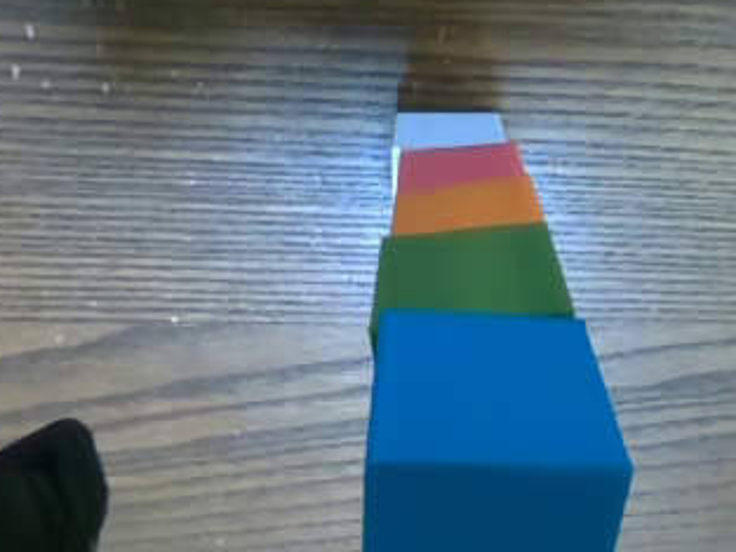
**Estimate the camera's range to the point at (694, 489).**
23.8 centimeters

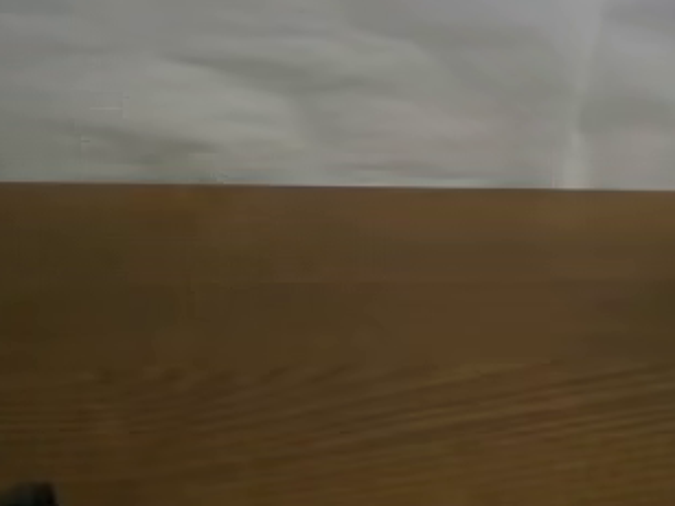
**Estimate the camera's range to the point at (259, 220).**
58.7 centimeters

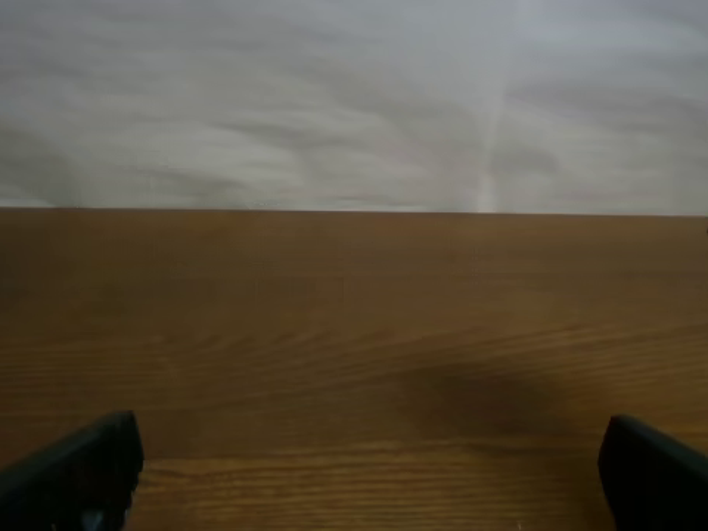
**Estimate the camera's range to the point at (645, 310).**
48.1 centimeters

